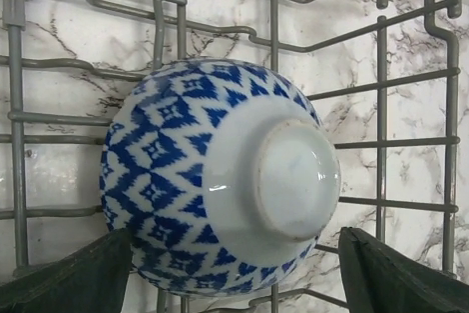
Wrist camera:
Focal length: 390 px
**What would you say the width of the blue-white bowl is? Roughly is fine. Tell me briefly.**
0.09 m or so.

